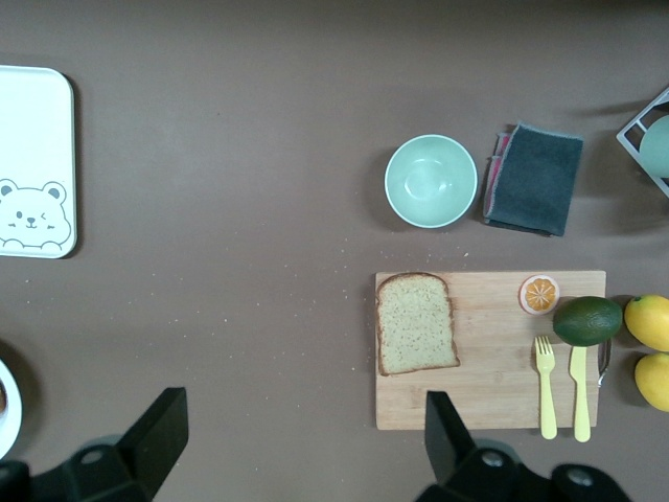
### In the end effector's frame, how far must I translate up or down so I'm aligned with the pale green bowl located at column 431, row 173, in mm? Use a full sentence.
The up/down move of the end effector in its own frame that lines it up with the pale green bowl located at column 431, row 173 is 123 mm up.

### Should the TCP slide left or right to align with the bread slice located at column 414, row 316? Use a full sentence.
In the photo, the bread slice located at column 414, row 316 is found to the right of the gripper.

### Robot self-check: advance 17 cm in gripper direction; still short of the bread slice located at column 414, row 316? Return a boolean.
True

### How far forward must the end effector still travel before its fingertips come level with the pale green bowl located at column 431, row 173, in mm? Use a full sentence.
The pale green bowl located at column 431, row 173 lies ahead of the gripper tips, along the gripper axis, by 408 mm.

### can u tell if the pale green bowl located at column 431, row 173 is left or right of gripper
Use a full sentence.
Relative to my fingers, the pale green bowl located at column 431, row 173 is on my right.

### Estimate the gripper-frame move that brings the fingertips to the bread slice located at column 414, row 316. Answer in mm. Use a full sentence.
The TCP reaches the bread slice located at column 414, row 316 after a tool-frame translation of 125 mm right, 79 mm down and 409 mm forward.

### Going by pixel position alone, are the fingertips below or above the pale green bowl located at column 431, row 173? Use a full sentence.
In the frame, the fingertips are below the pale green bowl located at column 431, row 173.

